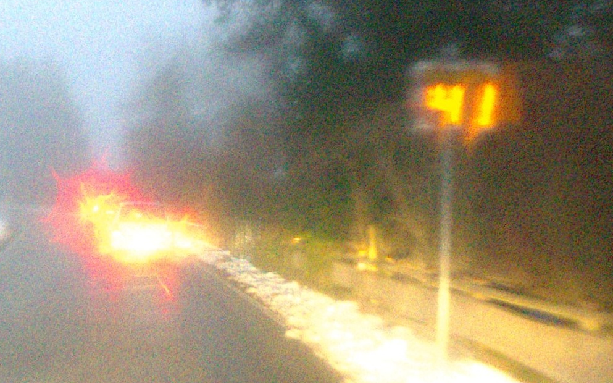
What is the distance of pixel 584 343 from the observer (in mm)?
7321

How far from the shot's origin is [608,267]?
7227mm

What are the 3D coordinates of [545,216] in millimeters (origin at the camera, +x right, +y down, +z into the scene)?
(1791, 182, 7719)

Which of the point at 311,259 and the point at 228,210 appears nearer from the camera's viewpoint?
the point at 311,259

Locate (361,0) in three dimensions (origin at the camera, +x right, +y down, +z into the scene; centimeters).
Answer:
(62, -208, 1152)

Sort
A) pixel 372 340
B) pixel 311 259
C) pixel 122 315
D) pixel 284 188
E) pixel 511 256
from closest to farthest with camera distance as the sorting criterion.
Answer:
1. pixel 511 256
2. pixel 372 340
3. pixel 122 315
4. pixel 311 259
5. pixel 284 188

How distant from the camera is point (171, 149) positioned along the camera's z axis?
40.0m

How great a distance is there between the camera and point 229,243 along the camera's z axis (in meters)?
27.2

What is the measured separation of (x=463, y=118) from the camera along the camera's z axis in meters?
8.56

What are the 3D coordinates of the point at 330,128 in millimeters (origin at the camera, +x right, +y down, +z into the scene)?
(307, -778, 12948)

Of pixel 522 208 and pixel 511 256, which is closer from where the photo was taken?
pixel 522 208

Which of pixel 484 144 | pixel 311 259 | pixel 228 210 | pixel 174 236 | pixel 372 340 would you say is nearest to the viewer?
pixel 484 144

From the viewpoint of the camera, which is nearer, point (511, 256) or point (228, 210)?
point (511, 256)

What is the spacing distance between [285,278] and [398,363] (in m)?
10.4

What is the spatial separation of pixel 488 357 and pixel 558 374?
129cm

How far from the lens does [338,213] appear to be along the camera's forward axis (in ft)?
51.4

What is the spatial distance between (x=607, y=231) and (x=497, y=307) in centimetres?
181

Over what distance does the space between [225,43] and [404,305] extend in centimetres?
771

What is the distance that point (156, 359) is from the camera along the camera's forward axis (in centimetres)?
963

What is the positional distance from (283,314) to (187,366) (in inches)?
184

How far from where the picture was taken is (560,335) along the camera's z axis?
7695 millimetres

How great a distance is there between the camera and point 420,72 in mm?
8469

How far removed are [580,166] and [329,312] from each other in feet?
22.4
